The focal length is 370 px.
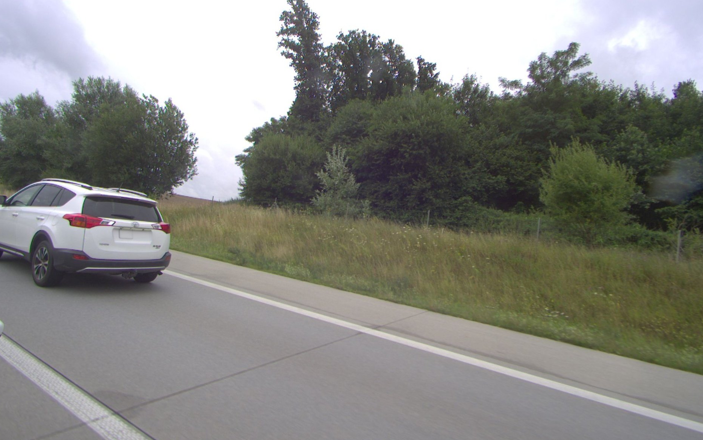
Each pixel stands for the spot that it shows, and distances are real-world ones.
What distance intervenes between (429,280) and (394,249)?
2.71 m

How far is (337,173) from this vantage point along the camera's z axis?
80.8ft

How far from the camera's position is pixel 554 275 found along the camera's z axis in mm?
12182

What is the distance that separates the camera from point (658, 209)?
76.5 feet

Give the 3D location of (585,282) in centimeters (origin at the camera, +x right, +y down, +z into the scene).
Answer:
(756, 193, 1190)

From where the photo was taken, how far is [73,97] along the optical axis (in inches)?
1585

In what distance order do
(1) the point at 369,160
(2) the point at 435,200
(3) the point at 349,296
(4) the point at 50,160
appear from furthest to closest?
(4) the point at 50,160 > (1) the point at 369,160 > (2) the point at 435,200 > (3) the point at 349,296

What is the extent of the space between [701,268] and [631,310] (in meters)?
3.87

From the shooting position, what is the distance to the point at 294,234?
1789 centimetres

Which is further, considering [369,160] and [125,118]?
[125,118]

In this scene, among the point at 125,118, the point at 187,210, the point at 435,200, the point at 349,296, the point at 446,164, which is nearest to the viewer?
the point at 349,296

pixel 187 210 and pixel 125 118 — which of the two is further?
pixel 125 118

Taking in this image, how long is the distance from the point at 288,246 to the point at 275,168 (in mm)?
22188

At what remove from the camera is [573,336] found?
7096 millimetres

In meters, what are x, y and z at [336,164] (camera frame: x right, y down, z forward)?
(-0.98, -3.46, 24.41)

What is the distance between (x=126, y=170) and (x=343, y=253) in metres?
26.1

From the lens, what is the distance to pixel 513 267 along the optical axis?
504 inches

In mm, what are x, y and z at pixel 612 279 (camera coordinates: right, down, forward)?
(8319, 1826, 11772)

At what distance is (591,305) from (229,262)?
11.0 meters

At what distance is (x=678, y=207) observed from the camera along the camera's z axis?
22643mm

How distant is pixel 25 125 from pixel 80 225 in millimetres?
51382

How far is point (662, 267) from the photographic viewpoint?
38.3 feet
